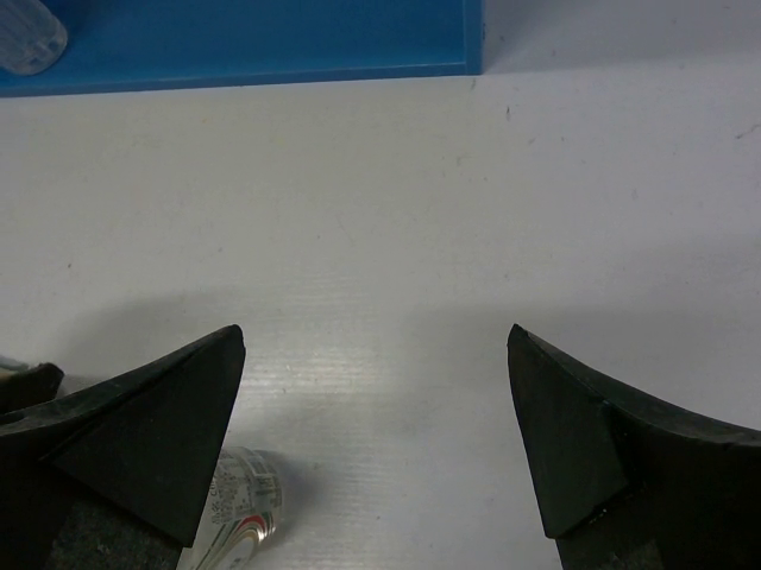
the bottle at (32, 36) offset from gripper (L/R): 29.7 cm to the left
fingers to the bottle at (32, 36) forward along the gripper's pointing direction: 32.4 cm
